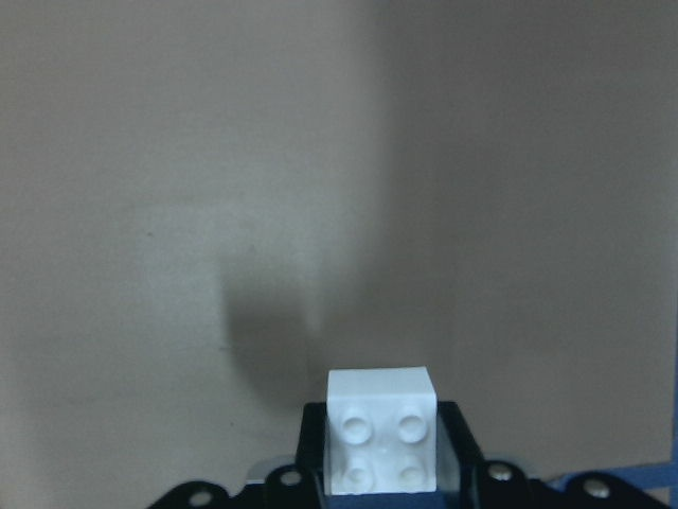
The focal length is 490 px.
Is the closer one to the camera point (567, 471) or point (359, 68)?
point (359, 68)

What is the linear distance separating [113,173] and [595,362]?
16.3 centimetres

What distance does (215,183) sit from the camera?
14.8 cm

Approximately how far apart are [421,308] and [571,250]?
5.0cm

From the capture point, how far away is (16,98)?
0.142m

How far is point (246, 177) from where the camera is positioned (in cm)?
14.8

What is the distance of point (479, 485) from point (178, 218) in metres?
0.110

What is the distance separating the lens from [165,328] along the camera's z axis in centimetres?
15.7

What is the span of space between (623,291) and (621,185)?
0.034 metres

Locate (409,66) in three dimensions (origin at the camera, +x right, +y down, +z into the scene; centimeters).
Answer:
(1.9, -5.5, 14.2)

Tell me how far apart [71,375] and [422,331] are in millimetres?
115

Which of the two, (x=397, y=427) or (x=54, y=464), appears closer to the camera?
(x=397, y=427)

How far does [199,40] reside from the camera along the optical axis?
0.459 ft

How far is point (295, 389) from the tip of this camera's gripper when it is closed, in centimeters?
3.1

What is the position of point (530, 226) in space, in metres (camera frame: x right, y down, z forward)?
(0.058, -0.009, 0.152)

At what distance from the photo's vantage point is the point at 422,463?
142 millimetres

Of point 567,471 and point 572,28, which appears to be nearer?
point 572,28

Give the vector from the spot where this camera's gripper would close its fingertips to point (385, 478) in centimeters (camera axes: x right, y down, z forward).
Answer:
(0.0, 0.7, -1.8)

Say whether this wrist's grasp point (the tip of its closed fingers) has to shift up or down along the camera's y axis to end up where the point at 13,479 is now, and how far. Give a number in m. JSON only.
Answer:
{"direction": "down", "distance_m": 0.019}

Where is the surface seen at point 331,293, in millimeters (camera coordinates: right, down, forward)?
(-3, 12, 155)

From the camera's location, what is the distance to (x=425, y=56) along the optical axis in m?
0.141

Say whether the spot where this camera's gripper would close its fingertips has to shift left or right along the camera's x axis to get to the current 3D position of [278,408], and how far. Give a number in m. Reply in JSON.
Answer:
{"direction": "left", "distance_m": 0.034}

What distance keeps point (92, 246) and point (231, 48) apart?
0.240ft

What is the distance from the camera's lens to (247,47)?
140mm

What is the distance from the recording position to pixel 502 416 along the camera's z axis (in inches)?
6.47
